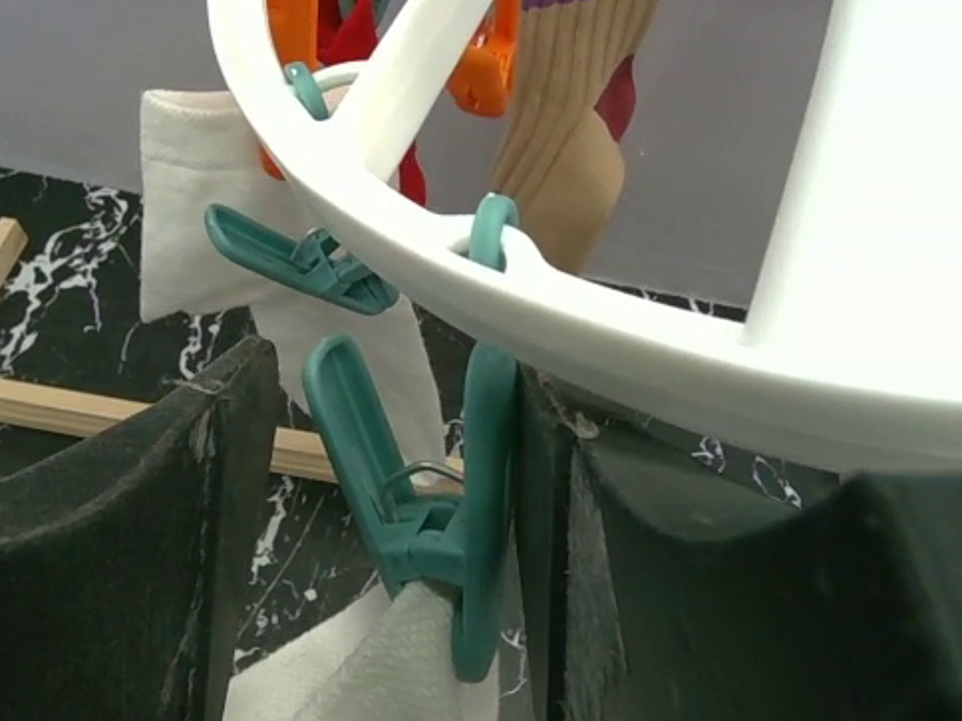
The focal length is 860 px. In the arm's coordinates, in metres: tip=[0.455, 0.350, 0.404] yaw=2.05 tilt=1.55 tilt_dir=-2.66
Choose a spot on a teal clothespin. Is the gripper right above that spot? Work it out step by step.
Teal clothespin: pixel (438, 537)
Spot straight below the gripper: (385, 354)
Offset right in the picture ≈ 0.009 m
Offset up in the picture ≈ -0.033 m
Picture right, in the arm's axes = (cos(yaw), sin(yaw)) = (cos(2.05), sin(2.05)) = (-0.461, 0.887)
Picture up, in the arm's axes = (-sin(yaw), cos(yaw)) = (-0.887, -0.461)
Move = offset right · picture right + offset up · picture up = 0.009 · (-0.461, 0.887) + (-0.033) · (-0.887, -0.461) = (0.025, 0.023) m
Goal = tip + move = (0.455, 0.350) + (0.025, 0.023) = (0.480, 0.373) m
Length of the move = √(0.025² + 0.023²) = 0.034 m
Lined up (within 0.02 m)? 0.034 ≥ 0.02, so no
